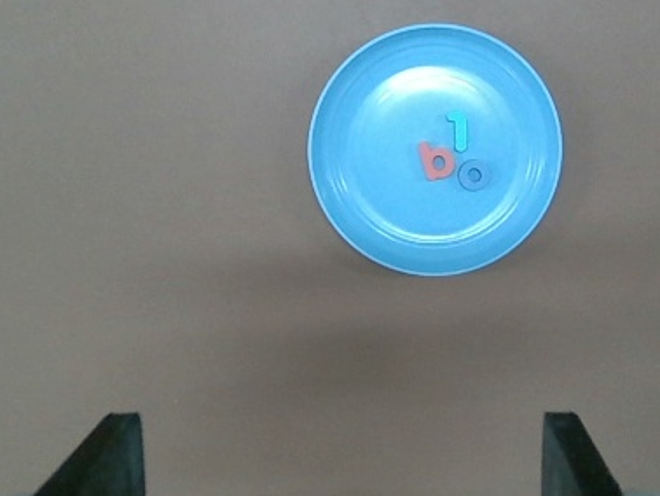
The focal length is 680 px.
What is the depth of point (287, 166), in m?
0.55
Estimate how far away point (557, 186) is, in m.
0.56
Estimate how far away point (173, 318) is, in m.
0.57
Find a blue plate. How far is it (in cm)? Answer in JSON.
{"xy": [435, 133], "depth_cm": 54.4}
